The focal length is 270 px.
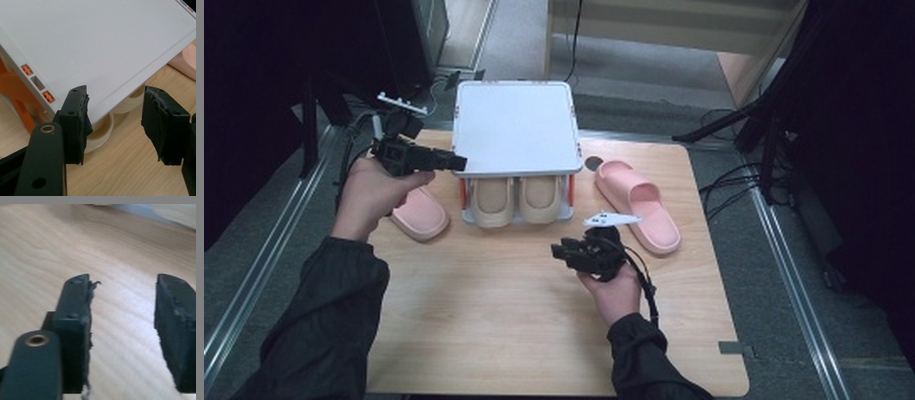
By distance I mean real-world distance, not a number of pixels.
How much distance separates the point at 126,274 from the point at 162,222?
0.06 metres

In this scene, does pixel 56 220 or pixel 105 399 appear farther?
pixel 56 220

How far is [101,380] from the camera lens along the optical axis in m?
0.18

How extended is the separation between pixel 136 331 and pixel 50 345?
0.12 meters

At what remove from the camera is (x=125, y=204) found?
0.767 feet

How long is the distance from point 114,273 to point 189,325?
142 mm

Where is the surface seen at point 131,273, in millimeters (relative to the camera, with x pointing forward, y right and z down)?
(207, 26, -22)

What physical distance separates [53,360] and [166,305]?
4.4 cm

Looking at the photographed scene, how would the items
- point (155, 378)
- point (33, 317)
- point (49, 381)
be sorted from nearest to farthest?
point (49, 381), point (155, 378), point (33, 317)

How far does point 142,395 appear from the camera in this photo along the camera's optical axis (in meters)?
0.16

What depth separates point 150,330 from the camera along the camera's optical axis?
181mm

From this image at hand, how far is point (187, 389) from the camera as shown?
0.267 feet

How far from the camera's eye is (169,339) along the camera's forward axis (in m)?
0.09

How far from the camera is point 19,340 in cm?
7.1

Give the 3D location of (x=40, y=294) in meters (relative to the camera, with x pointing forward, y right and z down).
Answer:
(0.226, -0.047, -0.006)

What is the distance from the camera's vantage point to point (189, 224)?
17.8cm

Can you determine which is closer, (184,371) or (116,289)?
(184,371)

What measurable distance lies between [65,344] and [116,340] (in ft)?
0.36

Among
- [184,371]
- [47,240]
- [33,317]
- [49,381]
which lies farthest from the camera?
[47,240]

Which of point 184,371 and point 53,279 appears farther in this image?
point 53,279

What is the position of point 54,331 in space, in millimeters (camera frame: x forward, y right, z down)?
(76, -12, 8)

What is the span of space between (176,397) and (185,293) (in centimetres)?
9.1

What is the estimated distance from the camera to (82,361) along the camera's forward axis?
80mm
